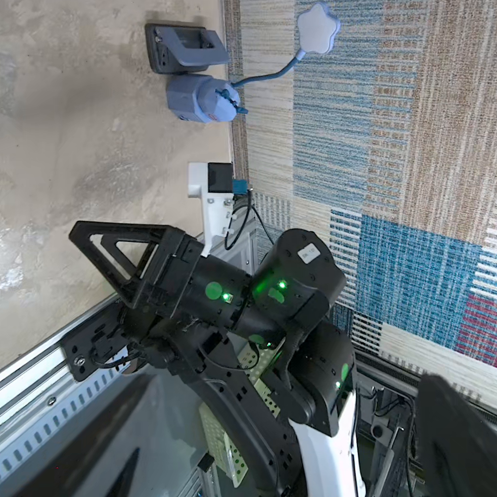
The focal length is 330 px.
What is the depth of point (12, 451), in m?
0.382
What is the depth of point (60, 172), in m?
0.367
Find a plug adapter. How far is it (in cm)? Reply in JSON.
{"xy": [200, 98], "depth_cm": 43.9}
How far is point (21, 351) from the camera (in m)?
0.370
